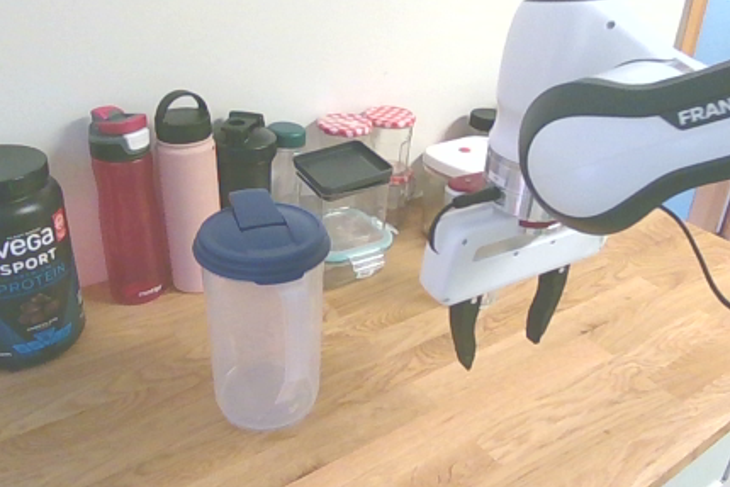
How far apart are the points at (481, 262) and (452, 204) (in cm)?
6.1
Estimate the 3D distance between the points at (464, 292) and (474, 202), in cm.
7.9
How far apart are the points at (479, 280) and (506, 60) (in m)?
0.18
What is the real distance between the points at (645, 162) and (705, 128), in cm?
3.6
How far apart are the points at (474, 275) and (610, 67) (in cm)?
19.8
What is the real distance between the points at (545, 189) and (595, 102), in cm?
6.2
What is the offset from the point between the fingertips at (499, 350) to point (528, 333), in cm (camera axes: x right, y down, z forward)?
3.3, -1.3, 1.9
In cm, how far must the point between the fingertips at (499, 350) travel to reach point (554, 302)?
7.2
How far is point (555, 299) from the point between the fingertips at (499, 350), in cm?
7.5
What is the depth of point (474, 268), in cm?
55.4
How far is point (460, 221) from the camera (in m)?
0.54
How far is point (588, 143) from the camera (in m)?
0.39
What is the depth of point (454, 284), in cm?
54.9
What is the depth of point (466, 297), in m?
0.57
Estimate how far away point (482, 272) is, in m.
0.56
